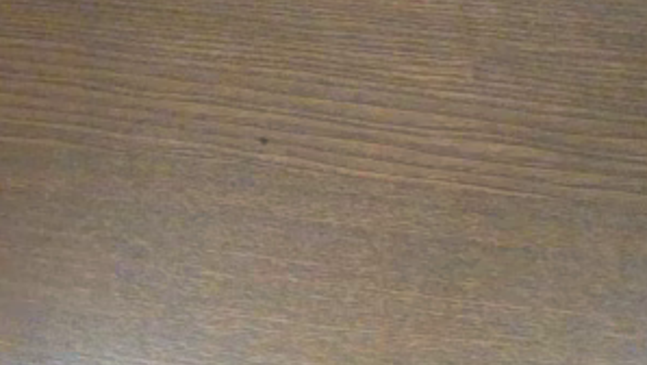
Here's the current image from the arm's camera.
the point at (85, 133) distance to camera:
37.5 centimeters
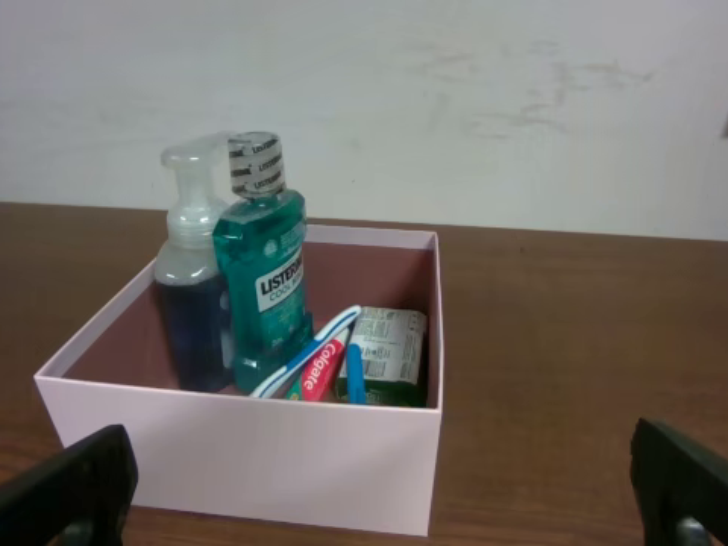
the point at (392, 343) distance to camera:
36.2 centimeters
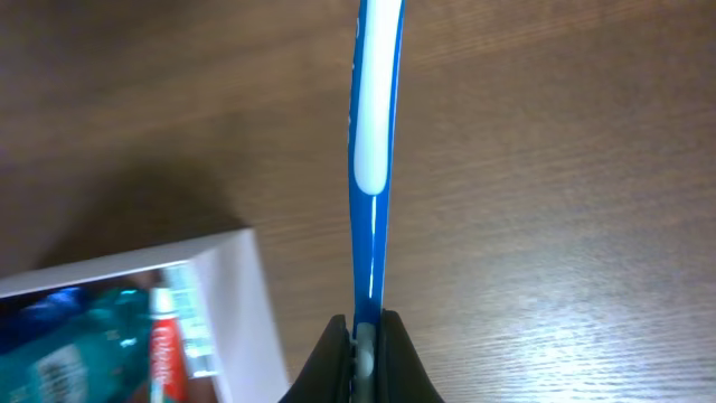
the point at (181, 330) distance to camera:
26.5 centimeters
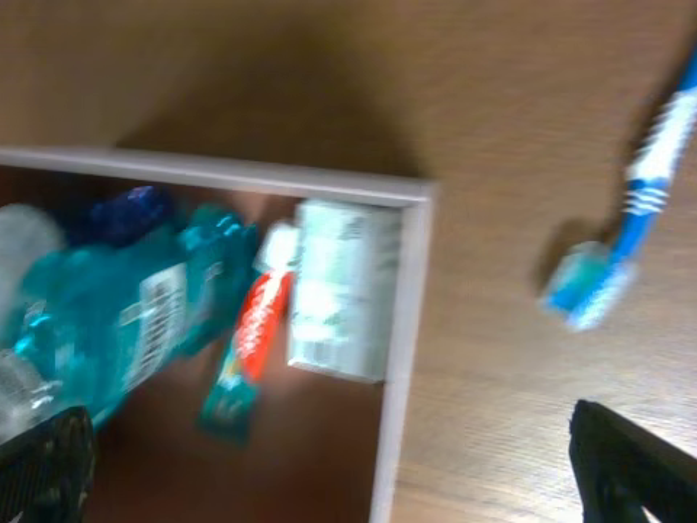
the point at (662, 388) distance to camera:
23.4 centimeters
